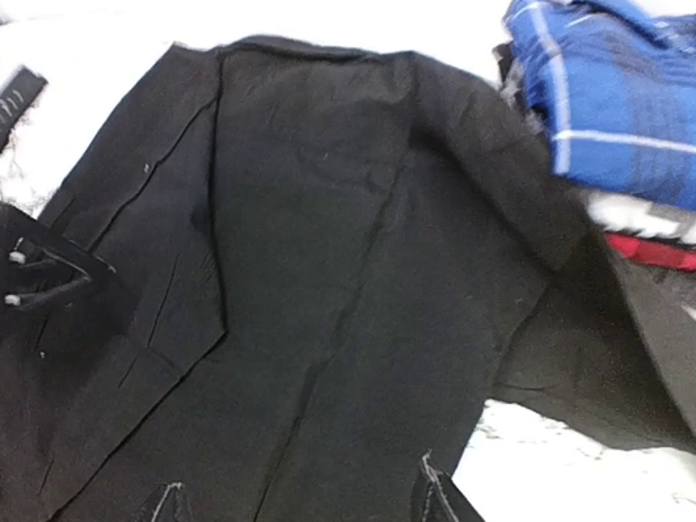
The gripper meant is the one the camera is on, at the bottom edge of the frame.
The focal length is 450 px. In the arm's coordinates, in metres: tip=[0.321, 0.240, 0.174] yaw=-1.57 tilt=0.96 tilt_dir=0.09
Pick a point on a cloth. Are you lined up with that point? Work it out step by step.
Cloth: at (620, 80)
Spot straight below the gripper: (323, 504)
Gap right in the picture ≈ 0.164 m
Gap up in the picture ≈ 0.163 m
Picture right, in the arm's axes = (cos(yaw), sin(yaw)) = (cos(-1.57), sin(-1.57)) = (0.001, -1.000)
Picture up, in the arm's axes = (-sin(yaw), cos(yaw)) = (1.000, 0.001)
Move = gap right * picture right + gap up * picture up = 0.164 * (0.001, -1.000) + 0.163 * (1.000, 0.001) = (0.163, -0.164) m
Target = tip + move = (0.321, 0.240) + (0.163, -0.164) = (0.484, 0.076) m
Distance to move = sqrt(0.163^2 + (-0.164)^2) = 0.231 m
Lined up (within 0.02 m)? 0.231 >= 0.02, so no
